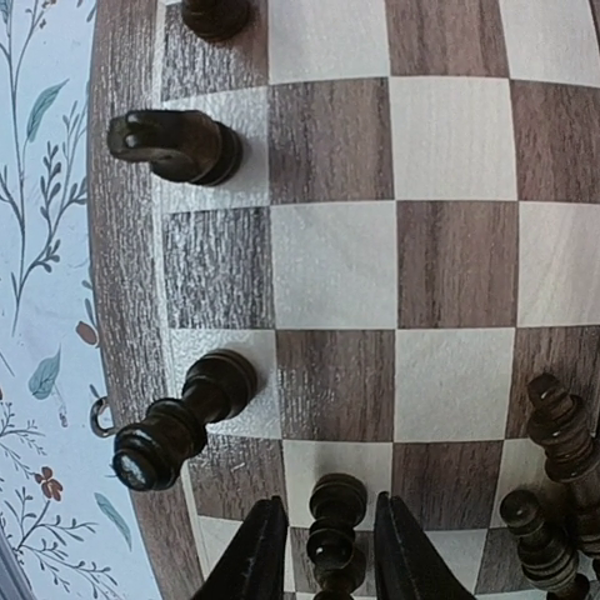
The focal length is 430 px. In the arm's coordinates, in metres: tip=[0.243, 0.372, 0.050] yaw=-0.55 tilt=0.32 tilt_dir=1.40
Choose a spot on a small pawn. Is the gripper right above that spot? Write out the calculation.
Small pawn: at (549, 555)
Spot straight below the gripper: (330, 499)
Offset right in the image ≈ 0.060 m
Offset up in the image ≈ -0.019 m
Image right, in the arm's axes = (cos(yaw), sin(yaw)) = (cos(-0.55), sin(-0.55)) = (0.853, -0.523)
Image up, in the arm's axes = (-sin(yaw), cos(yaw)) = (0.523, 0.853)
Move = offset right × image right + offset up × image up = 0.060 × (0.853, -0.523) + (-0.019) × (0.523, 0.853) = (0.041, -0.048) m
Goal = tip + move = (0.243, 0.372) + (0.041, -0.048) = (0.284, 0.324) m
Length of the move = √(0.041² + (-0.048)²) = 0.063 m
Lined up (within 0.02 m)? 0.063 ≥ 0.02, so no
